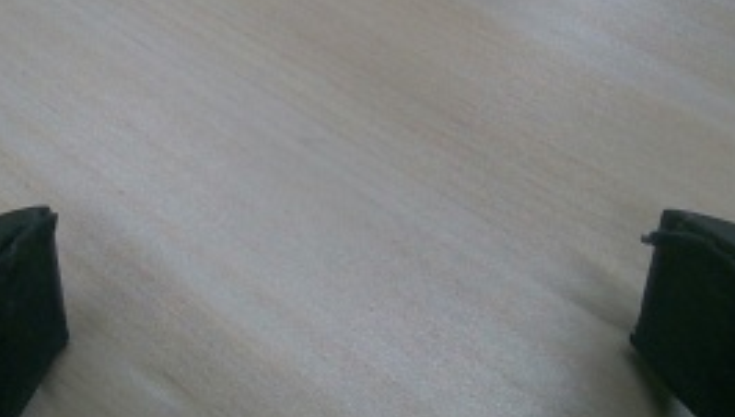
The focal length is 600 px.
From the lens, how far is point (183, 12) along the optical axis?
0.409 ft

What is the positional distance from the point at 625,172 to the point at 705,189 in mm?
15

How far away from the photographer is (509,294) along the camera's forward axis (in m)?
0.107

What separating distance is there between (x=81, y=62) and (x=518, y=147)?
8.9cm

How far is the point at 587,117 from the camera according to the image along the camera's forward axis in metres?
0.124

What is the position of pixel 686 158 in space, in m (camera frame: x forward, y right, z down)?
(0.122, 0.060, -0.010)

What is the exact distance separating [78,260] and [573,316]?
8.5 centimetres

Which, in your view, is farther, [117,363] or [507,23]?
[507,23]

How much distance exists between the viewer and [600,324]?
10.6 centimetres

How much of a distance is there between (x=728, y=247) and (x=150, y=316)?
0.081 m

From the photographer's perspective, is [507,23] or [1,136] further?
[507,23]

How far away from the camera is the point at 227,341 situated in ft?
0.319

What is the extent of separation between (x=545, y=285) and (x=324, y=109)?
52 millimetres

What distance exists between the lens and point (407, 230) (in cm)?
10.9

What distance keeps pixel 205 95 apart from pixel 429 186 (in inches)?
1.86

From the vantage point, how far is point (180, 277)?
101mm

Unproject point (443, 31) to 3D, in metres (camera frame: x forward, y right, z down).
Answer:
(0.129, 0.016, -0.038)

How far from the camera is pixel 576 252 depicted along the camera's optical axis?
0.365 ft

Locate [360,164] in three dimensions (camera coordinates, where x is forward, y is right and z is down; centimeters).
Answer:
(11.4, -0.2, -0.8)

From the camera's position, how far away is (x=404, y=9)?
0.429ft

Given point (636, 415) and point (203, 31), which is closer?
point (636, 415)
